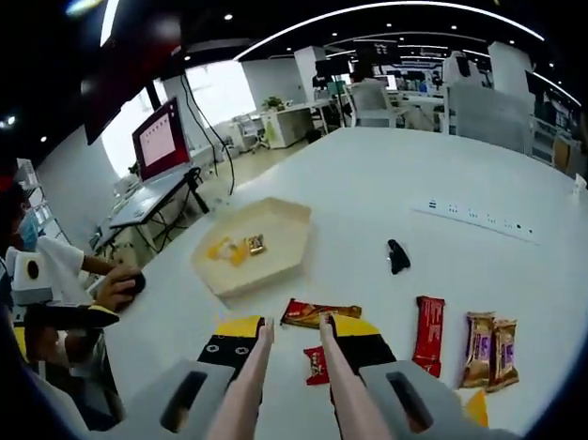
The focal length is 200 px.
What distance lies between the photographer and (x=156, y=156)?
55.6 cm

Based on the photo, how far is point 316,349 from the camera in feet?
0.553

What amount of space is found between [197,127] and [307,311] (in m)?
4.885

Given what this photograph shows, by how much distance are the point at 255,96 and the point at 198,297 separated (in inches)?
222.33

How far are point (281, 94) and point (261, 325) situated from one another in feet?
20.717

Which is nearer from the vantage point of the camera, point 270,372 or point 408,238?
point 270,372

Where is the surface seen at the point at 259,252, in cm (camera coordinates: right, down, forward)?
(-5.5, 5.3, 31.2)

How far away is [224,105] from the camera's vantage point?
416.4 cm

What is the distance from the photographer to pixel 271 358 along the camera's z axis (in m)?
0.173

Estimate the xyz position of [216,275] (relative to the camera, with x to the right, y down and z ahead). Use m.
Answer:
(-0.124, 0.088, 0.292)

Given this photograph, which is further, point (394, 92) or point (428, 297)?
point (394, 92)

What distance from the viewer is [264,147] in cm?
428.6

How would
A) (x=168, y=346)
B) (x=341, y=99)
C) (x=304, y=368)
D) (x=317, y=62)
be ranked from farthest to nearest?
(x=341, y=99)
(x=317, y=62)
(x=168, y=346)
(x=304, y=368)

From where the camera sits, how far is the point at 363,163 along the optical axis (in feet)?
1.633

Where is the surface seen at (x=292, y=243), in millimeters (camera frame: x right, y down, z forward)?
(-2, 37, 310)

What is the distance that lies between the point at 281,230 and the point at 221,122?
4.925m

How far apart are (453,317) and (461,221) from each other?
17.9 cm

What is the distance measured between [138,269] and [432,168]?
73.3 centimetres

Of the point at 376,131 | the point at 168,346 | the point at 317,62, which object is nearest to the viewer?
the point at 168,346

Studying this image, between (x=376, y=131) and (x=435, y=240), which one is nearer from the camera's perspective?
(x=435, y=240)

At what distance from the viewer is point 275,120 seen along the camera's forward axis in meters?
3.437

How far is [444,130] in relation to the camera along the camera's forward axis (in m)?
1.209

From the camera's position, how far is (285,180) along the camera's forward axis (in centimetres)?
52.6
